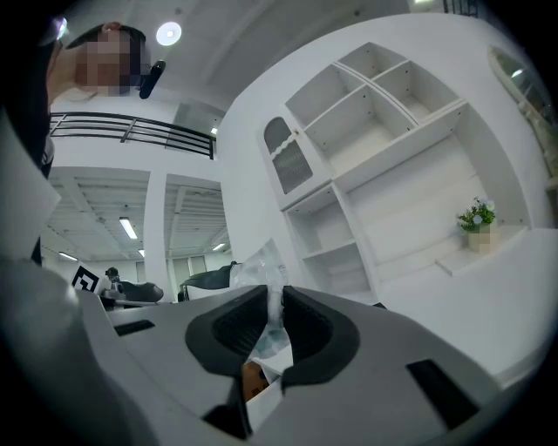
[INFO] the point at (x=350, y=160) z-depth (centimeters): 66.8
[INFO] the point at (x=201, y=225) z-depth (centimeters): 352.1
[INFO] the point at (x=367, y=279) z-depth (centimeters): 59.2
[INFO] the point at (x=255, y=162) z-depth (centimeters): 129.6
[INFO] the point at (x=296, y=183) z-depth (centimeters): 62.1
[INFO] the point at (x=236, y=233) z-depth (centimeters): 153.4
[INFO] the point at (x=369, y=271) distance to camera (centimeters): 40.6
